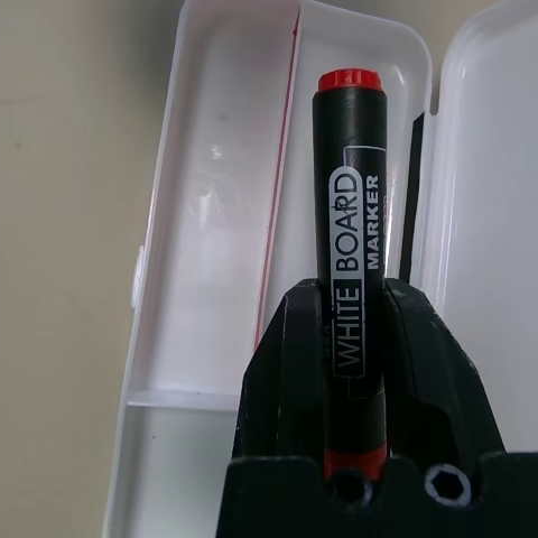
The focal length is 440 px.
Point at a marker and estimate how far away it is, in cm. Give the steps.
Location: (349, 101)
Endpoints: (319, 274), (384, 273)
Size in the image = sqrt((384 - 319)^2 + (274 - 273)^2) = 65 px
True size: about 1.6 cm
Distance from the camera = focal length * true size / size in the image = 440 * 1.6 / 65 = 10.8 cm
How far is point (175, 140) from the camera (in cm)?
14.5
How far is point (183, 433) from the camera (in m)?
0.14
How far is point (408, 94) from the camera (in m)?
0.16
